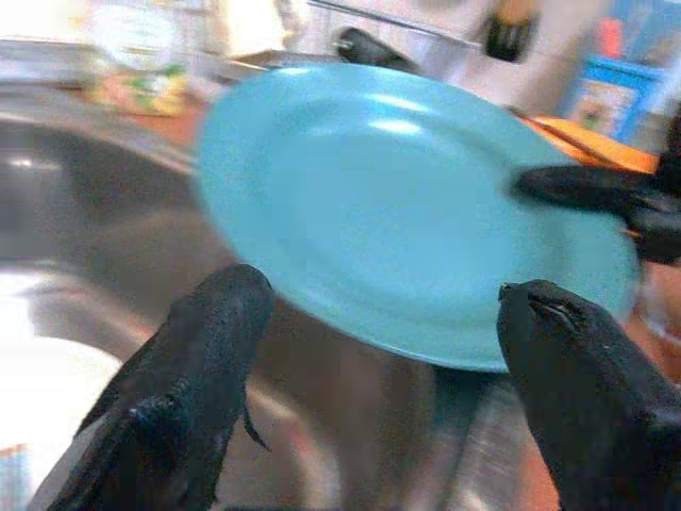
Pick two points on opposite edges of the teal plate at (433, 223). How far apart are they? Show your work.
Actual size ≈ 21.4 cm
Edges: (202, 137), (629, 297)
Apparent size = √((629 − 202)² + (297 − 137)²) = 456 px
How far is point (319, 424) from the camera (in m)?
0.292
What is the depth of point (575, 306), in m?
0.079
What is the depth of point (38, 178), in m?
0.321
